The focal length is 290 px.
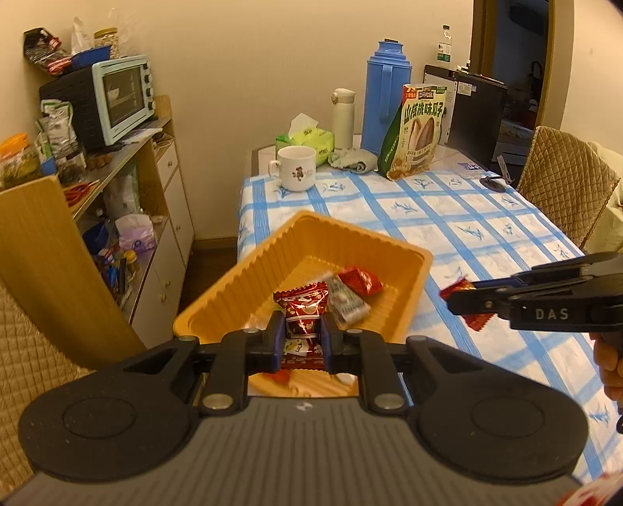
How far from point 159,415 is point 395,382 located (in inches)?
2.24

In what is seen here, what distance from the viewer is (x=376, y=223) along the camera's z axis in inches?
21.71

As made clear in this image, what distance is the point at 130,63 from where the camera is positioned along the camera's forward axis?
30.09 inches

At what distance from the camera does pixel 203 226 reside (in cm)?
156.0

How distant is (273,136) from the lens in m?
1.309

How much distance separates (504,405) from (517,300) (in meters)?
0.126

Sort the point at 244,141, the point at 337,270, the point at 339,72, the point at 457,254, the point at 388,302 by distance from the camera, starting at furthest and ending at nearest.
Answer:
the point at 244,141 → the point at 339,72 → the point at 457,254 → the point at 337,270 → the point at 388,302

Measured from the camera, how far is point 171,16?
833mm

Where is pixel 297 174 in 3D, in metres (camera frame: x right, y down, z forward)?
(-0.028, -0.166, 0.604)

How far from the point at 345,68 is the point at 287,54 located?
10.62 inches

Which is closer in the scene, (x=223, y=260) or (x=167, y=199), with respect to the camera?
(x=167, y=199)

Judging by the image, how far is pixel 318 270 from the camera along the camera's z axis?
1.464 feet

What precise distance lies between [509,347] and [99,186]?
2.934 ft

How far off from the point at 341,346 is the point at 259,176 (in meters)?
0.652

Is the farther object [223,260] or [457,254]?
[223,260]

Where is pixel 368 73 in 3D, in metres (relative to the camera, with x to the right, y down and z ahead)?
(0.159, -0.489, 0.682)

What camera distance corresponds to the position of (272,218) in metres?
0.554

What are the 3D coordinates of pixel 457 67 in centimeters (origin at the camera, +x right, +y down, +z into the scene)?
(67.9, -84.3, 102.1)

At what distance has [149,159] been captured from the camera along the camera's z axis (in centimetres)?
95.4

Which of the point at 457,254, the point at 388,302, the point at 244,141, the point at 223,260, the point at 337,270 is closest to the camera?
the point at 388,302

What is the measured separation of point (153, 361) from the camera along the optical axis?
74mm

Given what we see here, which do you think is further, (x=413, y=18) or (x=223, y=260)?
(x=223, y=260)

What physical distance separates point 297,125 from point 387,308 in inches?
19.97
